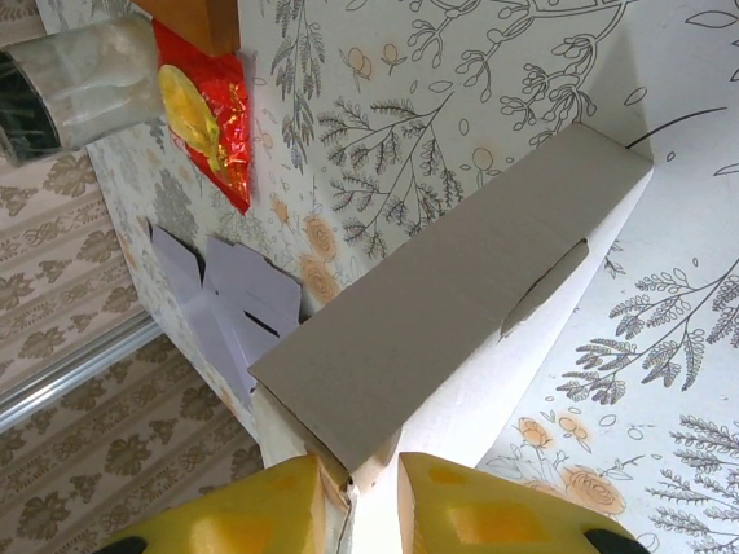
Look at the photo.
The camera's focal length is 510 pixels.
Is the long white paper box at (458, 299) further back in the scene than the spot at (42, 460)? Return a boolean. False
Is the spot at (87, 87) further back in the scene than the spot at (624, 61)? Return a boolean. True
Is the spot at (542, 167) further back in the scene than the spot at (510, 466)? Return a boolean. False
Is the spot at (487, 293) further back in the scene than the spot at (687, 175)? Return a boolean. False
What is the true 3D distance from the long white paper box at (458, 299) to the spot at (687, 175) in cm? Approximately 8.7cm
